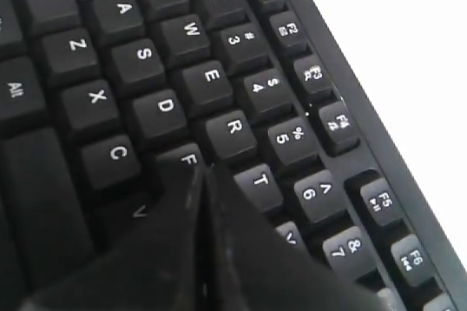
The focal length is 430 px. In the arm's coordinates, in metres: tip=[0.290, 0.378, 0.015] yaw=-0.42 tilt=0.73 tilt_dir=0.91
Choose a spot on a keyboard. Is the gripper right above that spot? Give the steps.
Keyboard: pixel (104, 44)
Where the gripper would land: (196, 220)
Gap right in the image ~ -0.031 m
Gap up in the image ~ 0.055 m
Image right, in the arm's axes = (cos(yaw), sin(yaw)) = (cos(-0.42), sin(-0.42)) = (0.913, -0.408)
Image up, in the arm's axes = (-sin(yaw), cos(yaw)) = (0.408, 0.913)
Move = gap right * image right + gap up * image up = -0.031 * (0.913, -0.408) + 0.055 * (0.408, 0.913) = (-0.006, 0.063) m
Target = tip + move = (0.290, 0.378) + (-0.006, 0.063) = (0.284, 0.441) m
Distance to move = sqrt((-0.006)**2 + 0.063**2) = 0.063 m
Lined up (within 0.02 m)? 0.063 >= 0.02, so no
